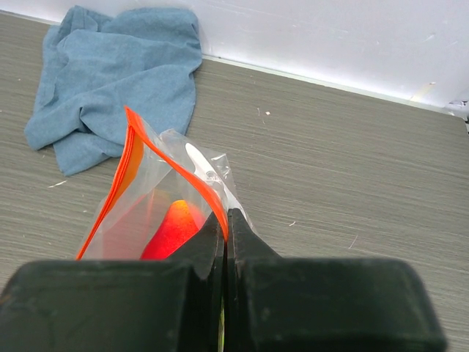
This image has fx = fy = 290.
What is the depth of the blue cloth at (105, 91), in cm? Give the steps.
Real size ≈ 26.2 cm
Edge pixels: (37, 90), (195, 93)
Apparent size = √((195 − 37)² + (93 − 90)²) = 158 px
Distance = focal length × real size ÷ apparent size = 290 × 26.2 ÷ 158 = 48.1 cm
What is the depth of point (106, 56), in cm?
49.5
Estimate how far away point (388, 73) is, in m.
0.56
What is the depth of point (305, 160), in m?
0.48
